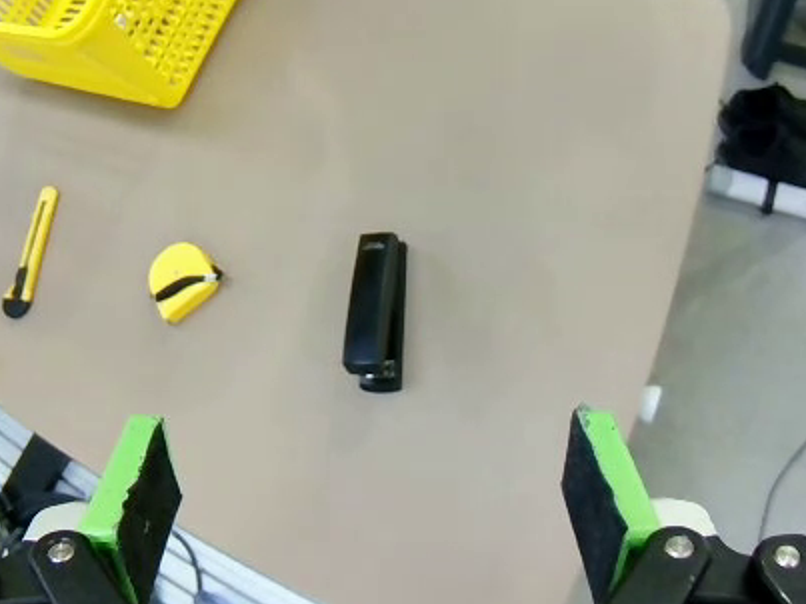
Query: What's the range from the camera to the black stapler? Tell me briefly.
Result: Close to 52.8 cm.
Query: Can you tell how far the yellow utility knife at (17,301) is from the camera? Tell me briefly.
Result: Depth: 68.3 cm.
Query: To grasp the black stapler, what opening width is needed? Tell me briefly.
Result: Around 4.0 cm across.
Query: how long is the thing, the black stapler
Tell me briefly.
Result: Looks like 12.0 cm.
